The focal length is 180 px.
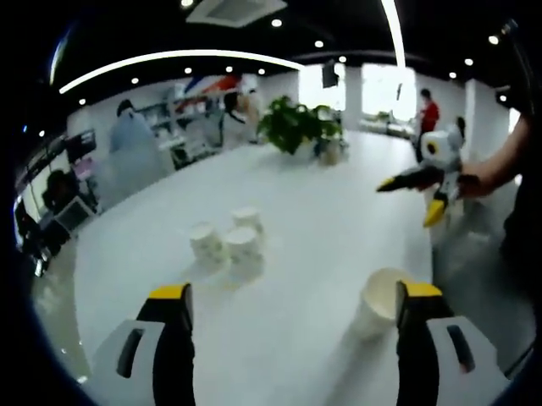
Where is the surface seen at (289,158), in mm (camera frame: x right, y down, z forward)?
(-6, -258, 915)

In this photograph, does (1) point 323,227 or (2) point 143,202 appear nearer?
(1) point 323,227

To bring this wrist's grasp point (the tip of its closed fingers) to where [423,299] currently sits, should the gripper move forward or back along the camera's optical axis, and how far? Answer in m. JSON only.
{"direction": "back", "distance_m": 0.056}

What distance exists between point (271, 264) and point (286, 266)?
31 millimetres

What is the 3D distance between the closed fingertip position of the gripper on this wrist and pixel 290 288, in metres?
0.187

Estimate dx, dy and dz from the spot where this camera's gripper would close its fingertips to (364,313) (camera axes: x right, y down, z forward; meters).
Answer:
(0.085, 0.066, 0.039)

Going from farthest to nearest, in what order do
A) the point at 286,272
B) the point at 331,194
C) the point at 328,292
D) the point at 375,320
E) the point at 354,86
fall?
the point at 354,86
the point at 331,194
the point at 286,272
the point at 328,292
the point at 375,320

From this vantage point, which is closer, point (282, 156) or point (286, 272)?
point (286, 272)

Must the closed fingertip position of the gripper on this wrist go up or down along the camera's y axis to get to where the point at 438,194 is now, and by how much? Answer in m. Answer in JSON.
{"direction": "up", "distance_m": 0.072}

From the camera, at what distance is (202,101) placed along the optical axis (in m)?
4.070

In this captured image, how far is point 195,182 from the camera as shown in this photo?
0.727 metres

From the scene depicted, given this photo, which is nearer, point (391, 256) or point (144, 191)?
point (391, 256)

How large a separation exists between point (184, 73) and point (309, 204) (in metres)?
5.525

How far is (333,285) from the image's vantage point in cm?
28.9

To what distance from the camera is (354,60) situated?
12.207 feet

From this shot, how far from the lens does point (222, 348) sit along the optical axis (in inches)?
7.51

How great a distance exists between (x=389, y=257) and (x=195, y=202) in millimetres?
603

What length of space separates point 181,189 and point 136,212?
9.00 inches

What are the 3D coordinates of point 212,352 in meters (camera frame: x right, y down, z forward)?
(-0.115, 0.212, 0.183)

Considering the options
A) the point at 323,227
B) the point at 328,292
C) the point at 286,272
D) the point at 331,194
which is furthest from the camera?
the point at 331,194

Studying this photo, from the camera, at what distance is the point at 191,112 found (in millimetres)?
3889

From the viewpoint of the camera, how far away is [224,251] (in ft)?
1.200

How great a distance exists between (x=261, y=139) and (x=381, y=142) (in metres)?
0.977

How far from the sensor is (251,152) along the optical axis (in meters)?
1.071

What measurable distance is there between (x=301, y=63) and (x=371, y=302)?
632.4cm

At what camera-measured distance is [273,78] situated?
5.039m

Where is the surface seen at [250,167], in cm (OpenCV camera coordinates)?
(-19.2, -19.7, 83.4)
